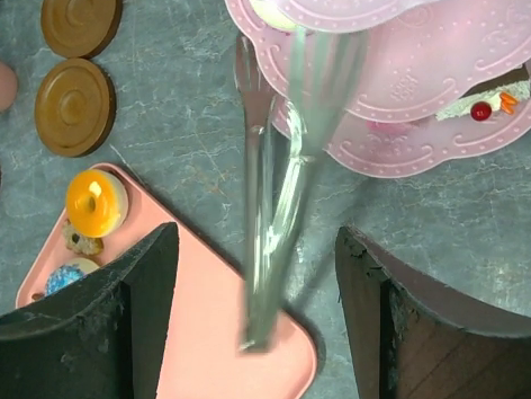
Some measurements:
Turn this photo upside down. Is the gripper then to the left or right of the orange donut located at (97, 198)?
left

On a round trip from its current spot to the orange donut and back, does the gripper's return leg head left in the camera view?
no

